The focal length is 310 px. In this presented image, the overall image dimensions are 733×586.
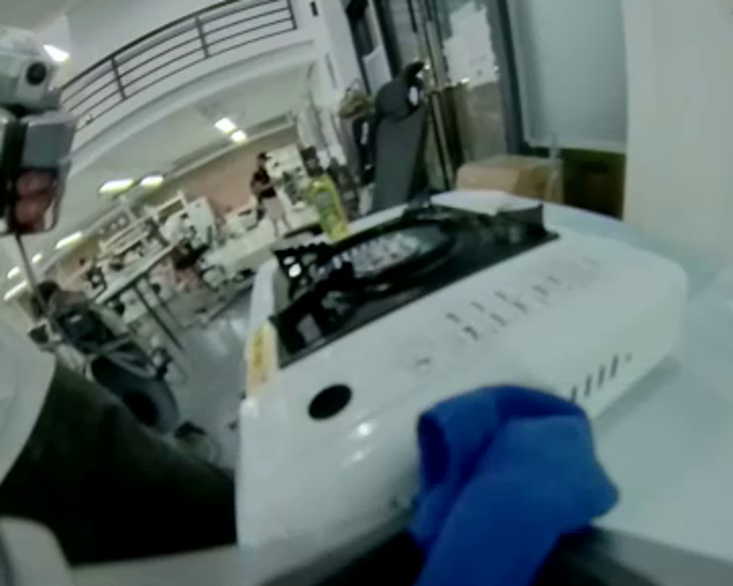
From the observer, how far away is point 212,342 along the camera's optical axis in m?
2.604

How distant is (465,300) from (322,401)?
0.294 feet

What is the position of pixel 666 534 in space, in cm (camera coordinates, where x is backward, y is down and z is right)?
(-6.9, 11.3, 13.7)

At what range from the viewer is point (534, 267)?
166mm

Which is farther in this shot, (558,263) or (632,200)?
(632,200)

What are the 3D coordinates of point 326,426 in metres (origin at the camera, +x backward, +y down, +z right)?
(-0.118, 0.052, -0.018)

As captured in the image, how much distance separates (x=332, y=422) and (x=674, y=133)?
1.110 meters

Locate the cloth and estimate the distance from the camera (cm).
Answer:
(483, 523), 5.6 cm

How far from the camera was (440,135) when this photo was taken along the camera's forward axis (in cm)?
248.9

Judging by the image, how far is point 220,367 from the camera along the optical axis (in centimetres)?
218.1

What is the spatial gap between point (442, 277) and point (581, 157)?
186.8 centimetres

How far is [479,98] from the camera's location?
6.194 feet

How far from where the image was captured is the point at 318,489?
0.322 feet

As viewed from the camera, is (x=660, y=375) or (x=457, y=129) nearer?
(x=660, y=375)

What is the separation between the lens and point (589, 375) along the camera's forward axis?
111 mm

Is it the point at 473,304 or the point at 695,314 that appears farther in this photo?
the point at 695,314

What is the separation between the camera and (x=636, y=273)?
128 millimetres

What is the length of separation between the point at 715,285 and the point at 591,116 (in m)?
1.471
